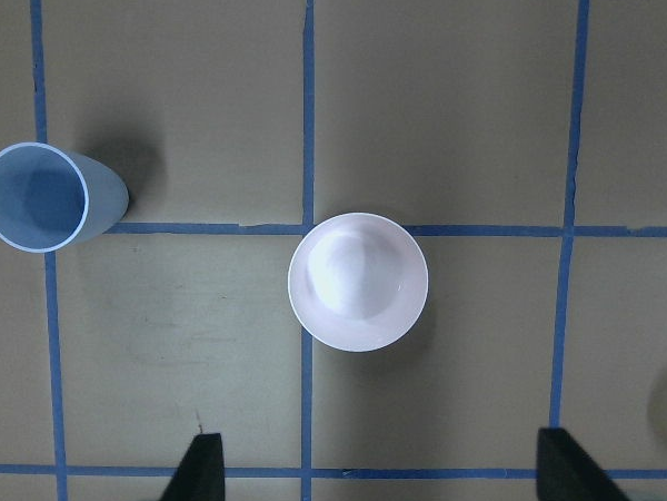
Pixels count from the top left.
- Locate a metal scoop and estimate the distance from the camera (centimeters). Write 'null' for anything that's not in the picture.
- null
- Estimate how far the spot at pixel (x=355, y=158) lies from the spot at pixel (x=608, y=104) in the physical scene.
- Around 23.0 cm.
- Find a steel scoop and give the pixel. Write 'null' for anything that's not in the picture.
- null
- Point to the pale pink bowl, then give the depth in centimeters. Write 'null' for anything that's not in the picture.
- (x=359, y=282), 47.3 cm
